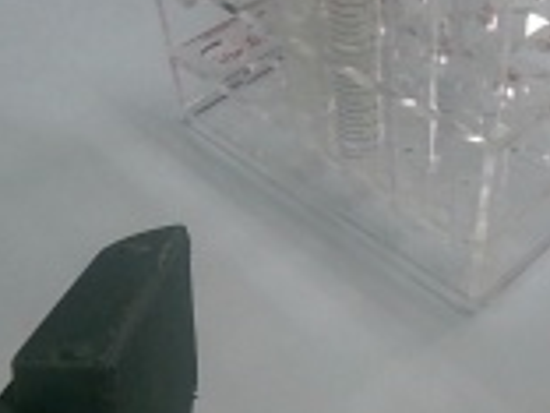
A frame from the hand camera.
far object point (x=111, y=266) vs point (x=544, y=340) = Point (x=544, y=340)
point (x=220, y=358) depth value = 24.3 cm
Distance (point (x=537, y=33), point (x=410, y=347)) = 10.3 cm
